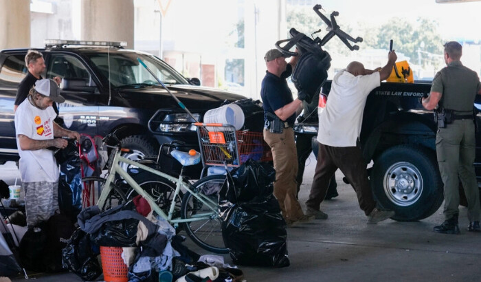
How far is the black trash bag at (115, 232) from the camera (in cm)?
1276.6
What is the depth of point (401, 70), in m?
19.56
